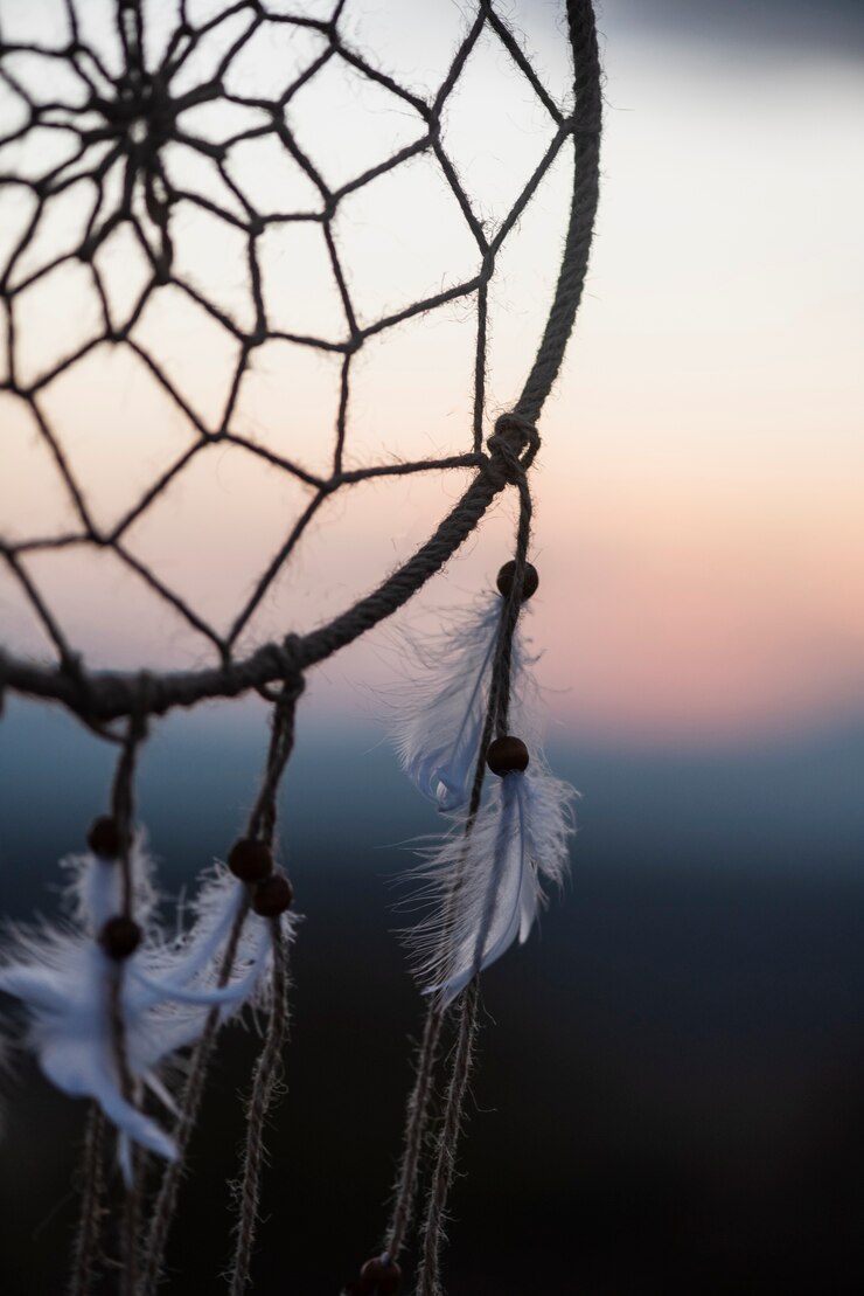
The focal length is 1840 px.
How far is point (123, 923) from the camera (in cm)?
33.8
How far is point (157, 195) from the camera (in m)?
0.360
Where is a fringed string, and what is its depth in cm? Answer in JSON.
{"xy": [469, 998], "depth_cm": 40.7}
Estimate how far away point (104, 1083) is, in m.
0.335
